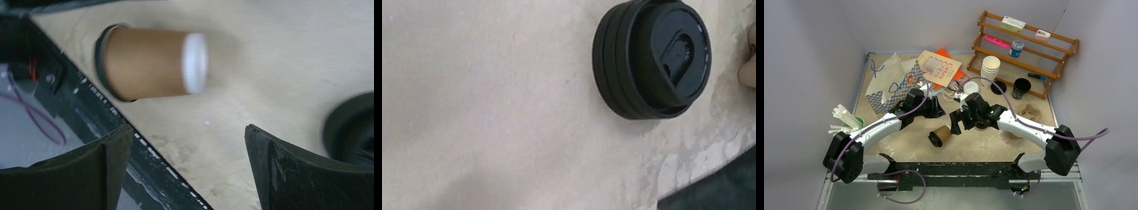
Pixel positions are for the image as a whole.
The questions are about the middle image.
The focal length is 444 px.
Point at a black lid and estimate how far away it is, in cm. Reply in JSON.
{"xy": [651, 55], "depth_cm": 28.8}
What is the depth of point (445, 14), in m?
0.252
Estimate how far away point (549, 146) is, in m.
0.298
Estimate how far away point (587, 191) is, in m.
0.320
